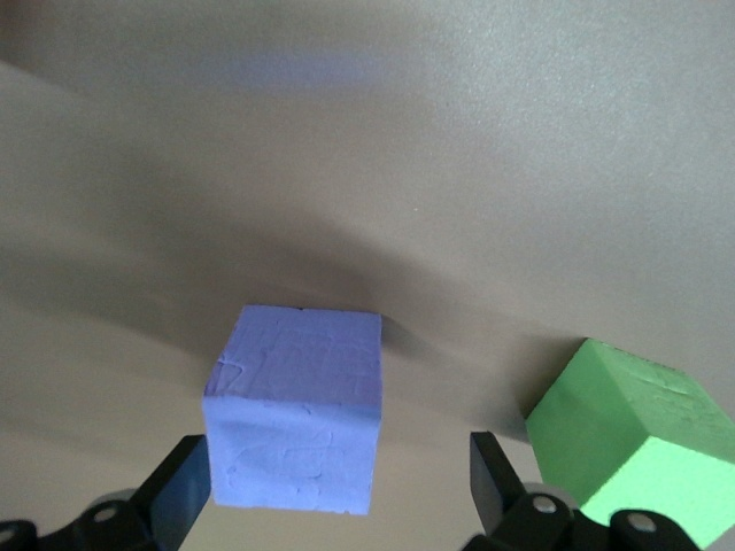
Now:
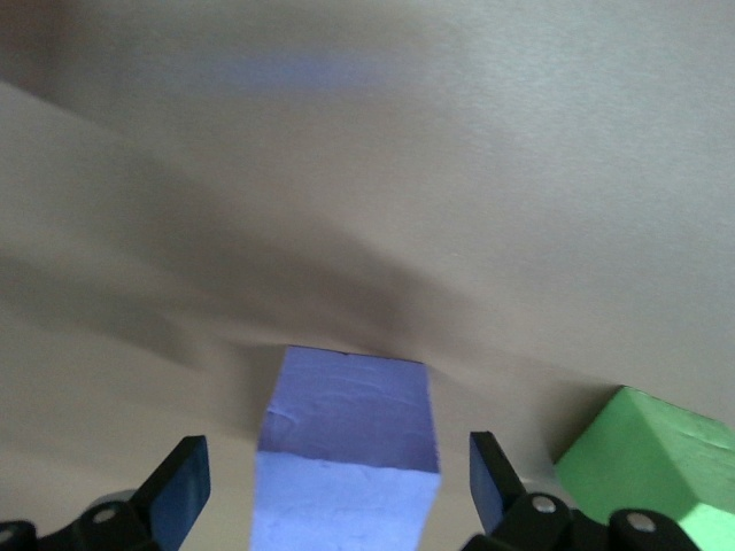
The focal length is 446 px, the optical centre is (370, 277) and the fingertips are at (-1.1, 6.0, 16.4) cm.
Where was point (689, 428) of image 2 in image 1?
[648, 375]
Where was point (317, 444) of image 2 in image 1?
[263, 387]
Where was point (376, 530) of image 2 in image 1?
[329, 469]
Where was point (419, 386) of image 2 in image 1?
[371, 333]
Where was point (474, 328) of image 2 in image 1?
[443, 292]
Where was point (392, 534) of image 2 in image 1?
[345, 471]
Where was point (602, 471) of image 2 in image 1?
[566, 419]
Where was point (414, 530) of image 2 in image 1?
[365, 466]
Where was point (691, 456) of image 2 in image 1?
[648, 398]
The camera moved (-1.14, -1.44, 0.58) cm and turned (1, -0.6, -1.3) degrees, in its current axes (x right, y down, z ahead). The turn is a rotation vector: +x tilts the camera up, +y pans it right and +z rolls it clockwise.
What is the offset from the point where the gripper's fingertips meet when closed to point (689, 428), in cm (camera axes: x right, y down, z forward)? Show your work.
In image 1: (648, 375)
Lens distortion: small
With the camera's turn undone = (648, 375) rotated by (-1, 0.6, 1.3) degrees = (653, 390)
Disparity in y = 390 - 428 = -38 px
Pixels from centre = 390 - 277 = 113 px
Depth = (focal length * move down - pixels from centre * move ahead) / disparity = (446 * (-1.44) - 113 * 0.58) / (-38) = (-642.24 - 65.54) / (-38) = -707.78 / (-38) = 18.6 cm
Right of the camera ~ 13.5 cm
Down from the camera ~ 6.4 cm
Offset = (right, down, depth) - fingertips = (13.5, 6.4, 18.6) - (-1.1, 6.0, 16.4) = (14.6, 0.4, 2.2) cm
Between the fingers? no
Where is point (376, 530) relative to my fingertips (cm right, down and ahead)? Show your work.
In image 1: (329, 469)
Lens distortion: small
With the camera's turn undone = (329, 469) rotated by (-1, 0.6, 1.3) degrees = (329, 477)
Disparity in y = 477 - 530 = -53 px
Pixels from centre = 477 - 277 = 200 px
Depth = (focal length * move down - pixels from centre * move ahead) / disparity = (446 * (-1.44) - 200 * 0.58) / (-53) = (-642.24 - 116) / (-53) = -758.24 / (-53) = 14.3 cm
Right of the camera = (x - centre x) * depth / focal length = (376 - 370) * 14.3 / 446 = 0.2 cm
Down from the camera = (y - centre y) * depth / focal length = (530 - 277) * 14.3 / 446 = 8.1 cm
Offset = (right, down, depth) - fingertips = (0.2, 8.1, 14.3) - (-1.1, 6.0, 16.4) = (1.3, 2.1, -2.1) cm
Between the fingers? no
